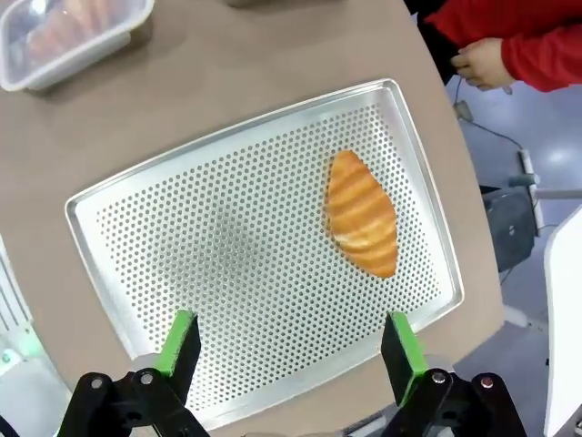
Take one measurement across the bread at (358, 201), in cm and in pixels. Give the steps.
Physical span ≈ 12.4 cm
Edges: (357, 156), (362, 271)
Span in the image = sqrt((362 - 357)^2 + (271 - 156)^2) = 115 px
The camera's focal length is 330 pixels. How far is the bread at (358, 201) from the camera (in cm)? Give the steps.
Depth = focal length * physical span / span in the image = 330 * 12.4 / 115 = 35.6 cm
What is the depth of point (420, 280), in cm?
39.2
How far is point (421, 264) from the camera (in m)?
0.391
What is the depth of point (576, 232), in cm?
47.5
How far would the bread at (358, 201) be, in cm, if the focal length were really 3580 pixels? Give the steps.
Depth = focal length * physical span / span in the image = 3580 * 12.4 / 115 = 386.0 cm
